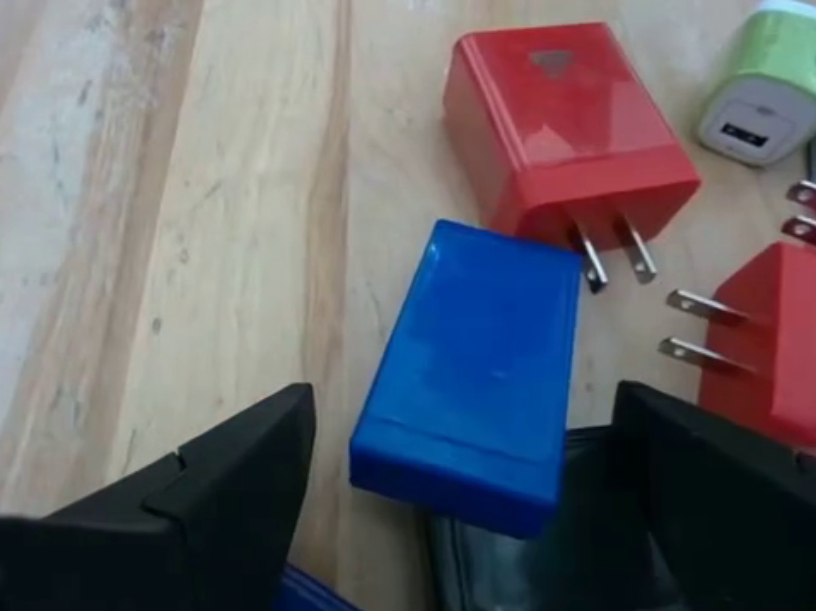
**need to line up on the glossy smooth blue plastic block at column 470, row 376, how much each way
No need to be exact.**
The offset is 0mm right and 11mm up.

**Is the shiny red plug at column 564, row 127 further left than the gripper is?**
no

**Please report the up or down distance, in the wrist camera image, between the gripper's pointing line and the shiny red plug at column 564, row 127. No need to be exact.**
Shift 50mm up to line up.

**How much does the wrist need to advance for the fingertips to be even with the shiny red plug at column 564, row 127? No need to be exact.**
I'd say 38mm.

